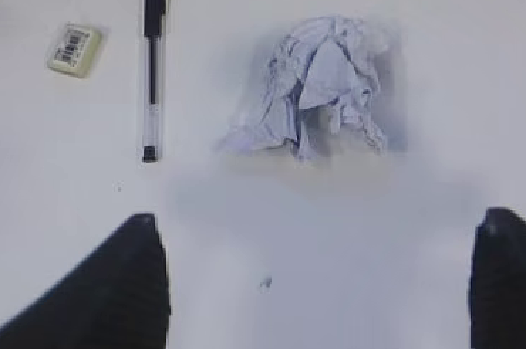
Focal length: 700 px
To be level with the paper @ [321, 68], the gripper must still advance 25 centimetres.
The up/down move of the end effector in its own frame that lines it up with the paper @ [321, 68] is 8 centimetres down.
